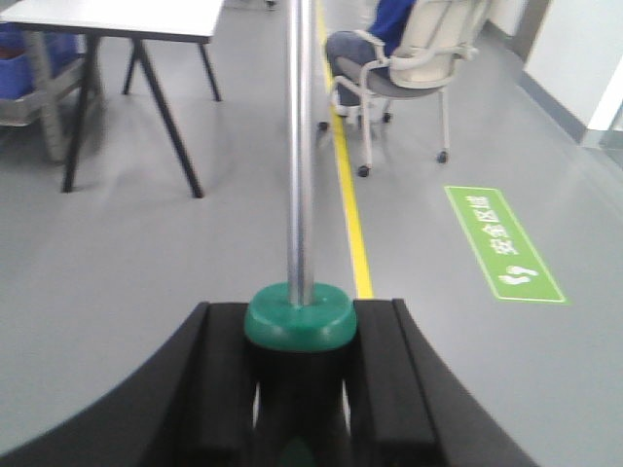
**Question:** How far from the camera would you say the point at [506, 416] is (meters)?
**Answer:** 1.330m

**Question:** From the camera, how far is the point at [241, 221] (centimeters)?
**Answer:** 188.4cm

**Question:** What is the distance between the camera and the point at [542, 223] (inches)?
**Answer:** 82.5in

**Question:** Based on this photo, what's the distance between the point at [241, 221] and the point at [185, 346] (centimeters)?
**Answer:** 180.7cm

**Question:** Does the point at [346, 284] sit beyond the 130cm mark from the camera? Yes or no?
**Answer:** yes

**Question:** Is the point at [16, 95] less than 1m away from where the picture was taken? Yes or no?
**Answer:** no

